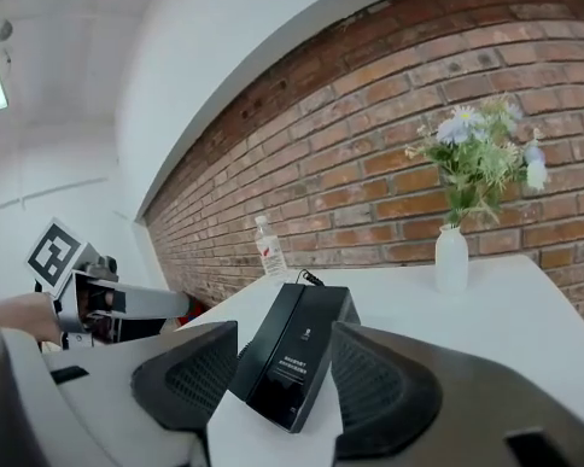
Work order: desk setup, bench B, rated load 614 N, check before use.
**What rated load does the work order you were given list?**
The work order lists a rated load of 614 N.

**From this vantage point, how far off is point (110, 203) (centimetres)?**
181.5

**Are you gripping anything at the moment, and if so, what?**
Nothing appears to be gripped

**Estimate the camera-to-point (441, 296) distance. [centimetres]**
29.4

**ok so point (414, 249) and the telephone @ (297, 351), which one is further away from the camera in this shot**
point (414, 249)

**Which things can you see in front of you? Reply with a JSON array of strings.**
["black desk telephone", "white vase", "flowers", "clear bottle", "white table", "brick wall", "second gripper with a square black-and-white marker"]

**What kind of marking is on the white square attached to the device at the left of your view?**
A blocky black-and-white fiducial pattern

